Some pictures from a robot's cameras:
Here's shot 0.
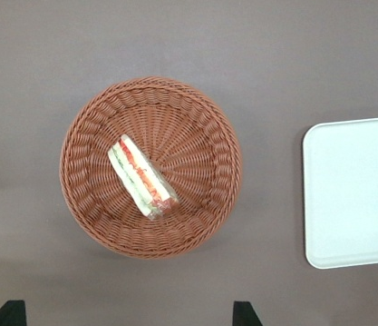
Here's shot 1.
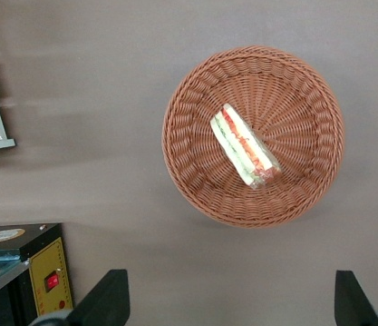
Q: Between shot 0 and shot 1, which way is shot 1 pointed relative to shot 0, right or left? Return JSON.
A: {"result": "left"}
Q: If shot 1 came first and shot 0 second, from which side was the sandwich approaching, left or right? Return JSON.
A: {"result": "right"}
